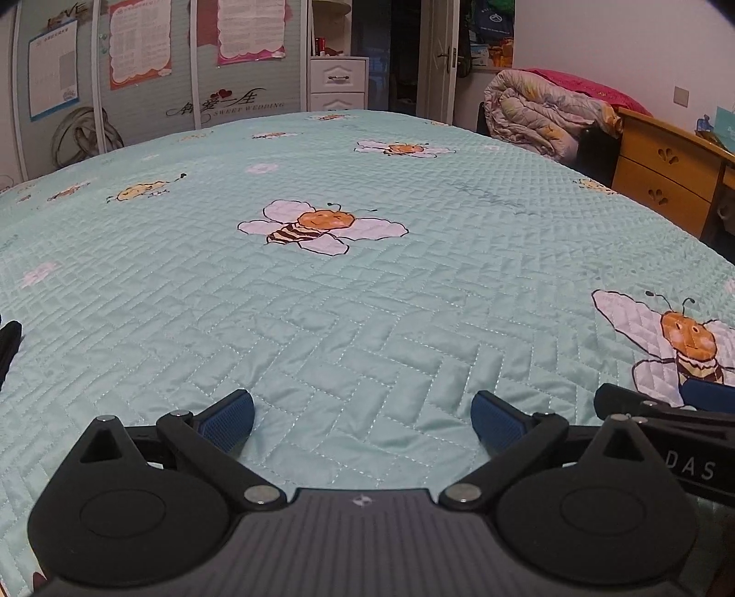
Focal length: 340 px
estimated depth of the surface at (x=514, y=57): 165cm
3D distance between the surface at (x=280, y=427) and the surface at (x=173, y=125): 224cm
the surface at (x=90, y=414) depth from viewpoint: 13cm
